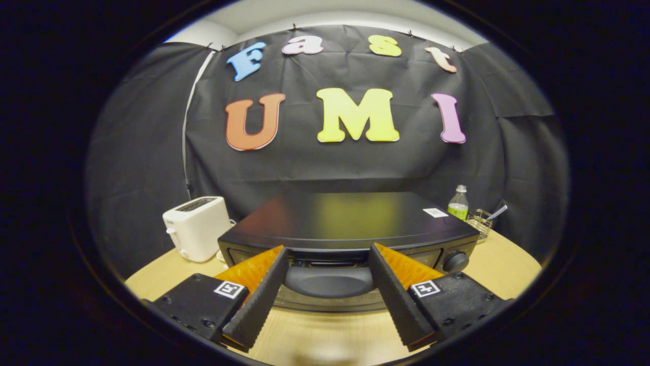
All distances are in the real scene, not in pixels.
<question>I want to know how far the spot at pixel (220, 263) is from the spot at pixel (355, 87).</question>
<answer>About 897 millimetres</answer>
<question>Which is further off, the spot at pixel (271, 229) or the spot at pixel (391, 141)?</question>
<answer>The spot at pixel (391, 141)</answer>
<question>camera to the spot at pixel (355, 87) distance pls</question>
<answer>About 604 millimetres</answer>
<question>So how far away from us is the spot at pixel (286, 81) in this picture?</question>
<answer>About 606 millimetres</answer>
